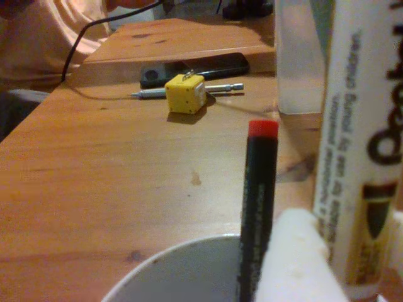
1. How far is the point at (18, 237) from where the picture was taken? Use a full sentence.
From the viewpoint of this photo, the point at (18, 237) is 0.139 meters away.
